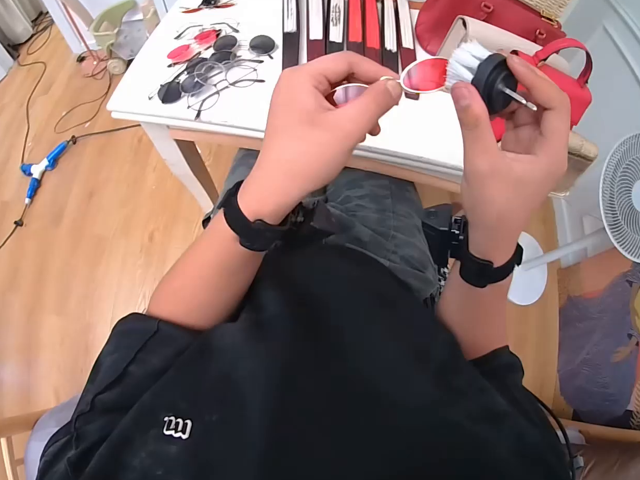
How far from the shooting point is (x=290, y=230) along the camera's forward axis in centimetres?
28.9

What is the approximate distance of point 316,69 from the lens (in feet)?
0.693

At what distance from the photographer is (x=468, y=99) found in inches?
7.30

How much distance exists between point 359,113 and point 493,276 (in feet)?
0.602

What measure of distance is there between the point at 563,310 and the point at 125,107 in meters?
1.778

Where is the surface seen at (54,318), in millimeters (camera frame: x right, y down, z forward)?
(-1016, 313, 889)

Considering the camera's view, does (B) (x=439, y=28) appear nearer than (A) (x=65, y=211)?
Yes

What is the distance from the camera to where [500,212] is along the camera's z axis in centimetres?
20.9

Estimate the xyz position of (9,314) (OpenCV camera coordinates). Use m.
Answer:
(-1.288, 0.329, 0.831)

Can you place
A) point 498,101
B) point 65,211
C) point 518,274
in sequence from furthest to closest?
1. point 518,274
2. point 65,211
3. point 498,101

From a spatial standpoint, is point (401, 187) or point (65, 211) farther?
point (65, 211)

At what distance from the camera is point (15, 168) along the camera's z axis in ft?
3.111

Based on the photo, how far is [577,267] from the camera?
3.809 feet

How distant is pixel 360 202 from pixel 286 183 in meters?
0.344

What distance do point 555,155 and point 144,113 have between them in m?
0.550

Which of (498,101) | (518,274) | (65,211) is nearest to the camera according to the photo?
(498,101)

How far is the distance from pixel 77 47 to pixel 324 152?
1.911 meters

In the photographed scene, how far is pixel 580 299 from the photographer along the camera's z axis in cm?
109.1

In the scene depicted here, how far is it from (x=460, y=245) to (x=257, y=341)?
207mm

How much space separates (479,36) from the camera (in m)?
0.360

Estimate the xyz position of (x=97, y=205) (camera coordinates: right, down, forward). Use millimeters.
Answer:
(-881, -135, 1044)

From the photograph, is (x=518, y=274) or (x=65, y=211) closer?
(x=65, y=211)

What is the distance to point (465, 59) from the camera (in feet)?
0.613
